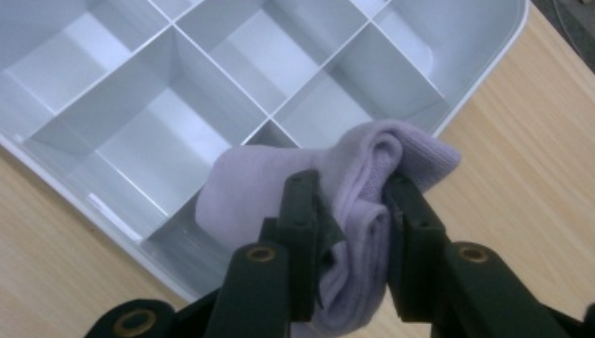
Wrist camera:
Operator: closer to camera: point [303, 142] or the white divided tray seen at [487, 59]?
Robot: The white divided tray seen at [487, 59], I think.
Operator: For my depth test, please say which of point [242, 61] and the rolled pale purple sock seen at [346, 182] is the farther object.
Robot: Point [242, 61] lies farther out.
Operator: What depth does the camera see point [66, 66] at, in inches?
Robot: Estimated at 8 inches.
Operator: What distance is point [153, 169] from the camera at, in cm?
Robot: Point [153, 169] sits about 20 centimeters away.
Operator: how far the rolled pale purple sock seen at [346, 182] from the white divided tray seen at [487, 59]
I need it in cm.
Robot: About 15 centimeters apart.
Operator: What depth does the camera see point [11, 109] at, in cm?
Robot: Around 18 centimeters.
